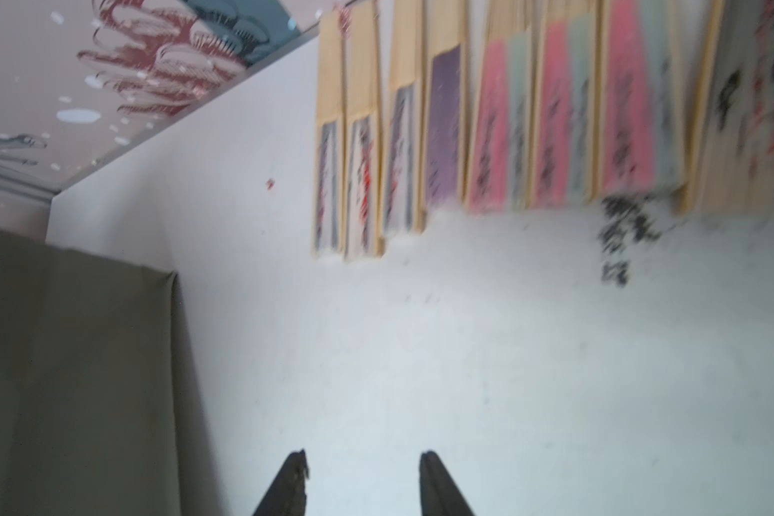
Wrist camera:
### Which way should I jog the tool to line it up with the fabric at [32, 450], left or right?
With respect to the fingers, the fabric at [32, 450] is located on the left.

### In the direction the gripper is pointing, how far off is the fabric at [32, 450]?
Measured along the approach axis, the fingertips are short of the fabric at [32, 450] by 0.087 metres.

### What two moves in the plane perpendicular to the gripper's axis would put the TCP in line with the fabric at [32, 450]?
To center the fabric at [32, 450] on the tool axis, the gripper moves 0.219 metres to the left and 0.107 metres down.

